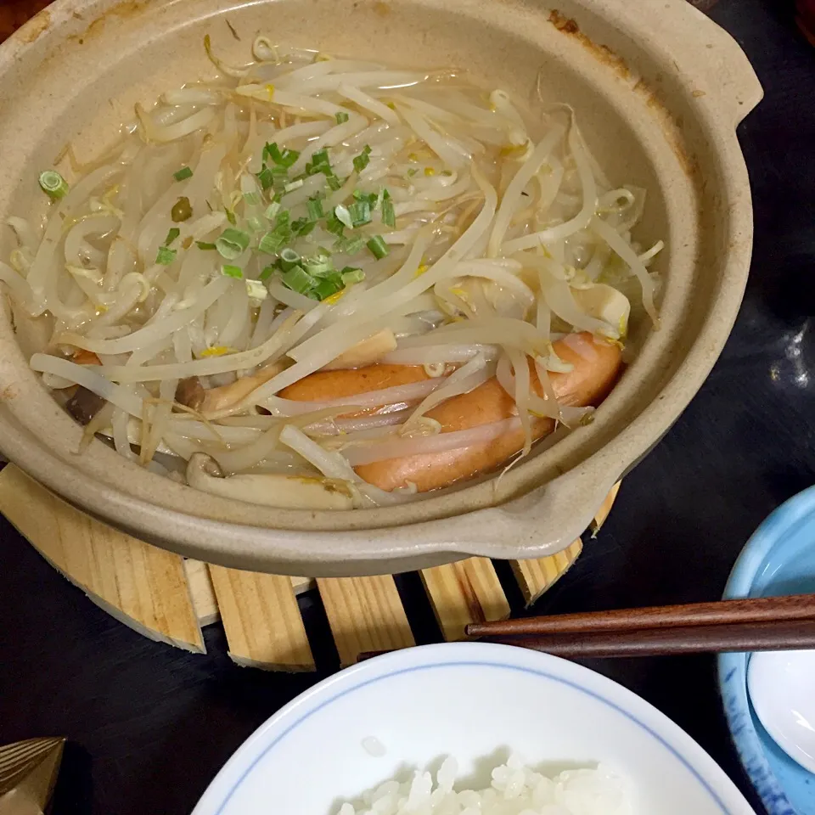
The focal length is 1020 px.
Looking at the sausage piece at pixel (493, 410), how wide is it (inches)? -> 1.0in
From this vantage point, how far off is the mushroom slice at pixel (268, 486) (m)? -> 0.318m
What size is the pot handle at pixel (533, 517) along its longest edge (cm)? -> 5.2cm
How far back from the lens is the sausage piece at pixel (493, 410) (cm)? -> 34.1cm
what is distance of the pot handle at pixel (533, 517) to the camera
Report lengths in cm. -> 29.0cm
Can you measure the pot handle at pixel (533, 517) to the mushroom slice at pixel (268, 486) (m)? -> 0.084m
